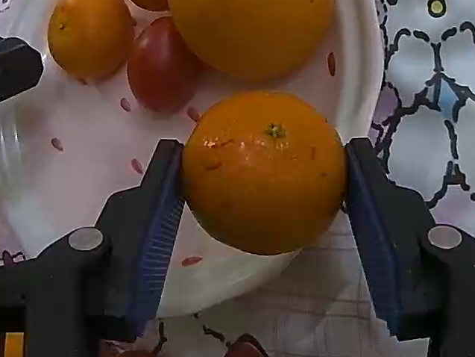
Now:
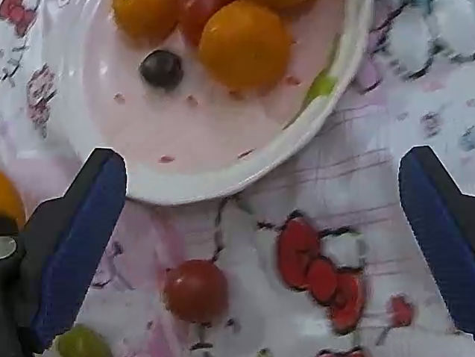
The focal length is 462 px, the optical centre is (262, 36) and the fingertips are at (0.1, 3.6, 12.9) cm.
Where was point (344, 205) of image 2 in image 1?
[308, 346]
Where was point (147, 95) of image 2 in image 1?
[86, 146]
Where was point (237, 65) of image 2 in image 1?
[191, 148]
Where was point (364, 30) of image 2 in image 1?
[362, 128]
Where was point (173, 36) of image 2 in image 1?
[119, 77]
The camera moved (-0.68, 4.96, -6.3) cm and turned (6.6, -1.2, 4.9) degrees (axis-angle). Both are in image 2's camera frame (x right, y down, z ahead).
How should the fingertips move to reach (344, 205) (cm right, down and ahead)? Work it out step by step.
Same point in image 1: (308, 346)
Lens distortion: too large to triangulate
Depth by eye ~ 18.6 cm
Right of the camera ~ 3.5 cm
Down from the camera ~ 7.2 cm
From the fingertips = (right, down, depth) - fingertips = (3.5, 7.2, 18.6) - (0.1, 3.6, 12.9) = (3.4, 3.6, 5.7) cm
Between the fingers? no
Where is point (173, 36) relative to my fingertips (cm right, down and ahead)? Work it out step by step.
Same point in image 1: (119, 77)
Lens distortion: small
Without the rotation = (119, 77) rotated by (-6.6, 1.2, -4.9) degrees = (133, 143)
Shift in y = 143 - 36 = 107 px
Pixels from centre = 143 - 36 = 107 px
Depth = (focal length * move down - pixels from centre * move ahead) / shift = (462 * 4.96 - 107 * (-6.3)) / 107 = (2291.52 - (-674.1)) / 107 = 2965.62 / 107 = 27.7 cm
Right of the camera = (x - centre x) * depth / focal length = (173 - 262) * 27.7 / 462 = -5.3 cm
Down from the camera = (y - centre y) * depth / focal length = (36 - 36) * 27.7 / 462 = 0.0 cm
From the fingertips = (right, down, depth) - fingertips = (-5.3, 0.0, 27.7) - (0.1, 3.6, 12.9) = (-5.4, -3.6, 14.8) cm
Between the fingers? no
